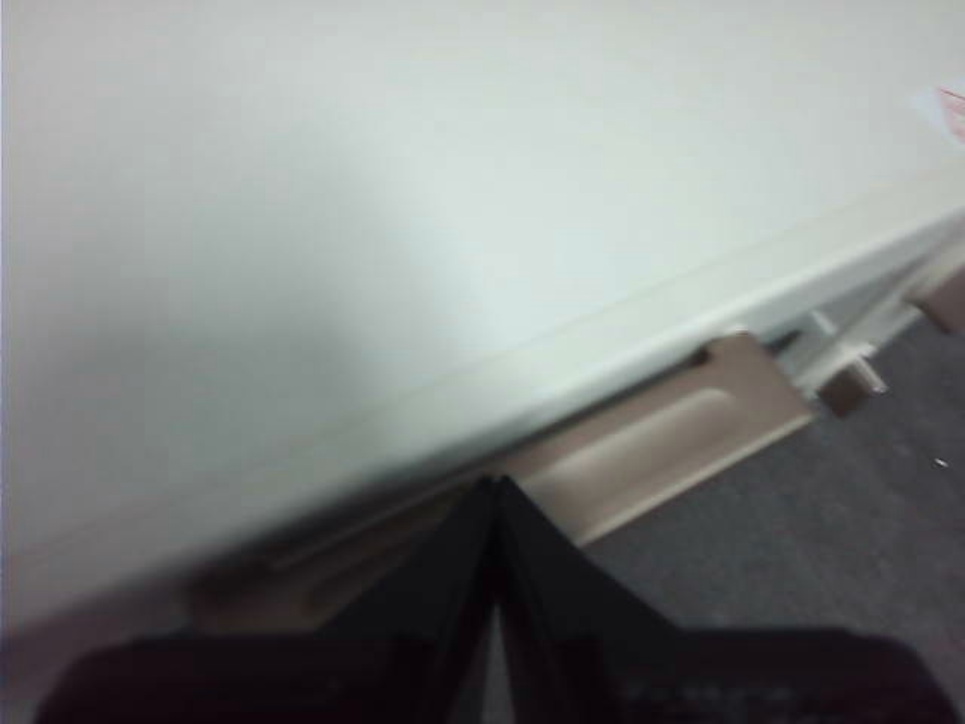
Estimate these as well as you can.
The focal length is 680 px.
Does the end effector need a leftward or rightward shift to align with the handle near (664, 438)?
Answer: Right, I think.
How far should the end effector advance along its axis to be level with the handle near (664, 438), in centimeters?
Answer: Close to 2.8 centimeters.
